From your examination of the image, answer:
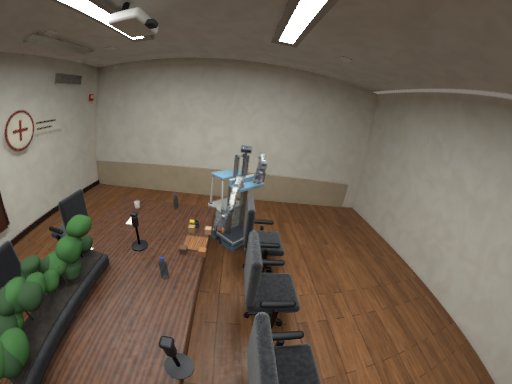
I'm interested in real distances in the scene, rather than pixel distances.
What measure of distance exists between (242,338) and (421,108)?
16.047ft

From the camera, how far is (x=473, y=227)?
5.367 feet

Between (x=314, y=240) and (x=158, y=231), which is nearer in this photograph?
(x=158, y=231)

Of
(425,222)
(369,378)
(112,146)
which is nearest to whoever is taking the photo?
(369,378)

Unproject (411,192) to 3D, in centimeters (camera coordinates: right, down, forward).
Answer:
(316.0, 1.0, 316.3)

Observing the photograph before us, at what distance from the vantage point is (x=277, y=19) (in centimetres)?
179.7

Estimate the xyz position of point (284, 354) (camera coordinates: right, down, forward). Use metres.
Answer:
(0.215, 1.227, 1.133)

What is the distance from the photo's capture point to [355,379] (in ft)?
3.812

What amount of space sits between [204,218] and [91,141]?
450.8 cm

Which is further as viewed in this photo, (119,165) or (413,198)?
(119,165)

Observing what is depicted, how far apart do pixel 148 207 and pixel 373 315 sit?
3.422 metres

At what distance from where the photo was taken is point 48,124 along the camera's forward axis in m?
2.281

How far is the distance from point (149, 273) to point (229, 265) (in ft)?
4.796

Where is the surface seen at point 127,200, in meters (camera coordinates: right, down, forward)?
(-1.930, 0.128, 2.544)

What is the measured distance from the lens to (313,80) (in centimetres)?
409.5

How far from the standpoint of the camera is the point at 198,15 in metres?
1.753

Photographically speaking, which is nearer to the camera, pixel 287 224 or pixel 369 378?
pixel 369 378

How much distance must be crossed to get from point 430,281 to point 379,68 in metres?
3.877

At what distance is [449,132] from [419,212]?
5.330ft

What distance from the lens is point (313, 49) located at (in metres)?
2.597

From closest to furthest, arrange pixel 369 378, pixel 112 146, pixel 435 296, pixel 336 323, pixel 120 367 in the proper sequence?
pixel 120 367 → pixel 369 378 → pixel 336 323 → pixel 435 296 → pixel 112 146

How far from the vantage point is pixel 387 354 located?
1.366 metres

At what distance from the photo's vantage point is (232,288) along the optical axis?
7.667 ft
